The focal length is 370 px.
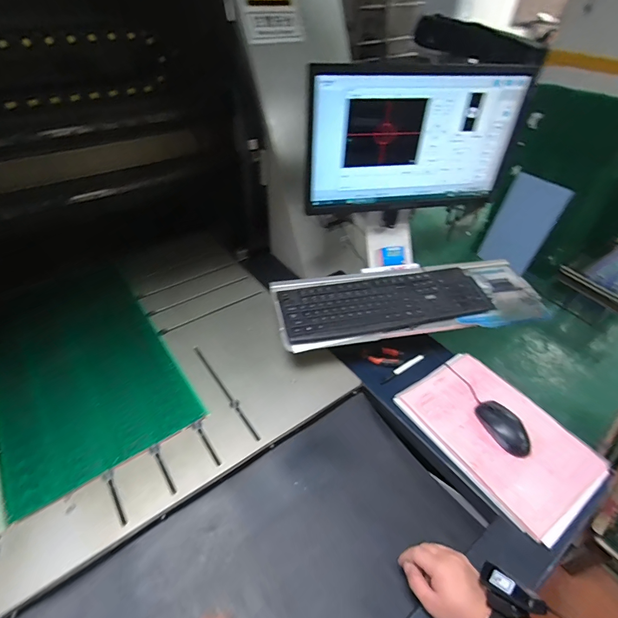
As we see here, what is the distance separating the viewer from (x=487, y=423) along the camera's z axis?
0.687 m

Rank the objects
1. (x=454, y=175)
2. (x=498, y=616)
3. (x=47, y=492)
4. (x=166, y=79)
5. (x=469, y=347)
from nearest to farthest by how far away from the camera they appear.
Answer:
(x=498, y=616) → (x=47, y=492) → (x=454, y=175) → (x=166, y=79) → (x=469, y=347)

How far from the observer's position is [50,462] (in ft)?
2.056

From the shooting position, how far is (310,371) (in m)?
0.795

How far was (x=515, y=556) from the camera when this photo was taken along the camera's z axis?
1.839ft

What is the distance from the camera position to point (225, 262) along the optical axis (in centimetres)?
109.6

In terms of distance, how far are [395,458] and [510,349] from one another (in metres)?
1.572

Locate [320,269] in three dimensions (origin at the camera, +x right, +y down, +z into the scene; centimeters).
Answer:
(3.3, -11.3, 105.6)

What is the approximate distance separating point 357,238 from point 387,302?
36.5 cm

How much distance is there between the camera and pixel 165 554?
1.827ft

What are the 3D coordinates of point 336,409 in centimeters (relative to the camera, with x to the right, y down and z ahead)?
(5.5, 20.0, 73.8)

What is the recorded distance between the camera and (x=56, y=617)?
0.492 m

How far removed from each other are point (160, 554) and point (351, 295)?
561mm

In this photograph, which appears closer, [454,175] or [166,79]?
[454,175]

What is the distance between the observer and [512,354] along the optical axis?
1986 millimetres

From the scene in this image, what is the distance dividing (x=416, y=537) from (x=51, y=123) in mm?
1219

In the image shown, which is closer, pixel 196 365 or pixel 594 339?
pixel 196 365

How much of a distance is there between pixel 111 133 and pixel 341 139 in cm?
68.7

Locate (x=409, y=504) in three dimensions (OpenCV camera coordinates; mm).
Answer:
(176, 342, 649)

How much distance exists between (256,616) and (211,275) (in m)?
0.791

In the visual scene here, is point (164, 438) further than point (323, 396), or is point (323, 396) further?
point (323, 396)

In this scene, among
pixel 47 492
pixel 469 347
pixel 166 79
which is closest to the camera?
pixel 47 492

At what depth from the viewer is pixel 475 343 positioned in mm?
1960
